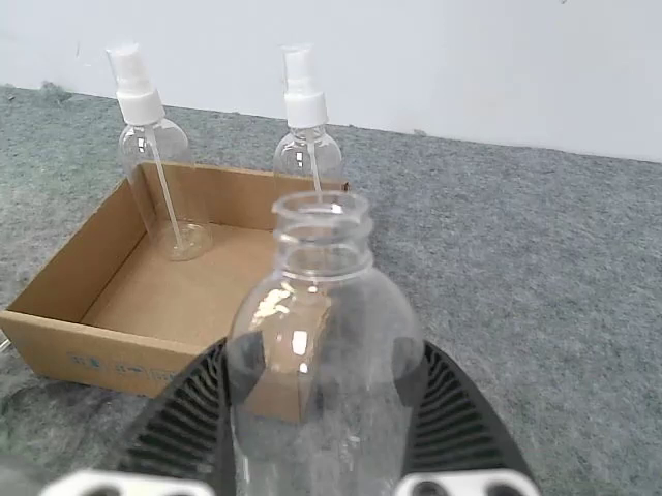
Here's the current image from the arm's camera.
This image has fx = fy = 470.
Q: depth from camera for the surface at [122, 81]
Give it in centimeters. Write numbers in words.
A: Twenty-six centimetres.
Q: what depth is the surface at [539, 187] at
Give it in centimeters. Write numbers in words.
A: Forty-one centimetres.
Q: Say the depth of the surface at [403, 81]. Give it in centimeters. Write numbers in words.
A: Forty-five centimetres.
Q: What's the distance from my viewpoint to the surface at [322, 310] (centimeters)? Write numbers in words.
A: Ten centimetres.
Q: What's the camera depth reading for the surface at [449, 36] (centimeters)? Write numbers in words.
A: Forty-two centimetres.
